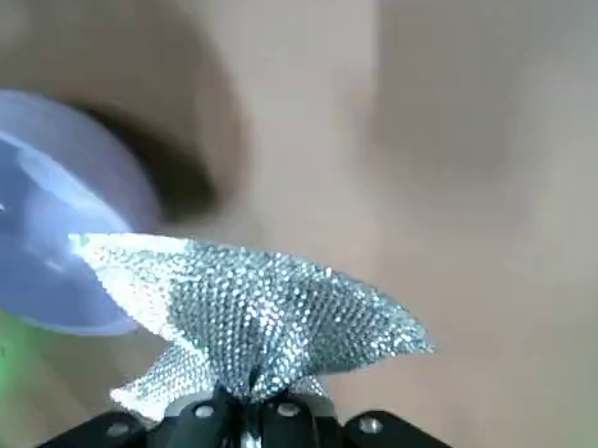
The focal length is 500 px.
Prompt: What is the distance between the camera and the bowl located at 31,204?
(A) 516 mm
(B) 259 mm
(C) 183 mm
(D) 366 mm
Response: B

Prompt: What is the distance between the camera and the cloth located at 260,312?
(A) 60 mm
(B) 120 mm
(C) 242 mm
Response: B

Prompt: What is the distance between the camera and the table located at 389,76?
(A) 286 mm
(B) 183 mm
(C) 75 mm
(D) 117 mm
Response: B

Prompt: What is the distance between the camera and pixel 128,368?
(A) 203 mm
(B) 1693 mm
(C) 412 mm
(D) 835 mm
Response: C

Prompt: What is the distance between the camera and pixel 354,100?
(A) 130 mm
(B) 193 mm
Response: B

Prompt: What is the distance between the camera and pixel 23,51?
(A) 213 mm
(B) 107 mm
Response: A

